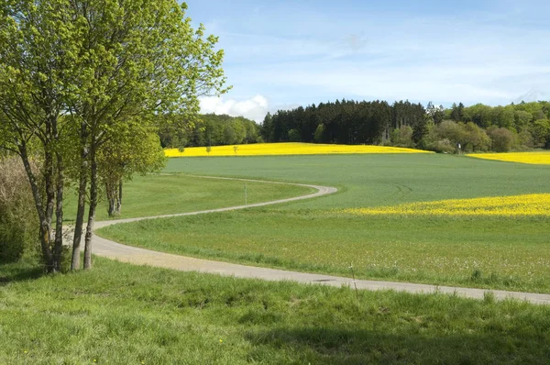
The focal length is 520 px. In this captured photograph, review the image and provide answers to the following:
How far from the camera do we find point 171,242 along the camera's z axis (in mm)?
26531

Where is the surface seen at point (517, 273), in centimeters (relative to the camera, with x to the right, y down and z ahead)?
(784, 295, 1678)

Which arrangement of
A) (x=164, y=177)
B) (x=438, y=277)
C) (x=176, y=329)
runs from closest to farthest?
(x=176, y=329) → (x=438, y=277) → (x=164, y=177)

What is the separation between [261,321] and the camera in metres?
10.7

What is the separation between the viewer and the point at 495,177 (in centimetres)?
7031

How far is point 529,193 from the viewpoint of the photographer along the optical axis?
4931 cm

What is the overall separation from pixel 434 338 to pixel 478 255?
43.2 feet

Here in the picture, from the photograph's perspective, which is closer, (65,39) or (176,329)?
(176,329)

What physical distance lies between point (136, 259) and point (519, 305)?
554 inches

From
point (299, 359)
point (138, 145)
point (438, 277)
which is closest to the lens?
point (299, 359)

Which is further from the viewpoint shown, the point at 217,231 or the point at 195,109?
the point at 217,231

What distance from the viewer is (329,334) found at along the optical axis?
934cm

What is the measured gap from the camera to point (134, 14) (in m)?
15.1

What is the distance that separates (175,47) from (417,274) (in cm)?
1017

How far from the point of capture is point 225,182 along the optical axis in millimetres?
65875

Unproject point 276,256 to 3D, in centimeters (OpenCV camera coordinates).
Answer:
(6, 297, 2091)

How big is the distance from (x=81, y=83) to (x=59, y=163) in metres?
3.23

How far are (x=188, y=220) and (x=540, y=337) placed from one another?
1094 inches

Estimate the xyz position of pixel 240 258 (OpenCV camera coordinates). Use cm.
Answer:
(-134, 294, 2020)

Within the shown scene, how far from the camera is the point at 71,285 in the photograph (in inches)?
602

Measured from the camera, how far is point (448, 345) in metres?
8.62

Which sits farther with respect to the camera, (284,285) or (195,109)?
(195,109)

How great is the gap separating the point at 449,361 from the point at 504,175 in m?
71.7
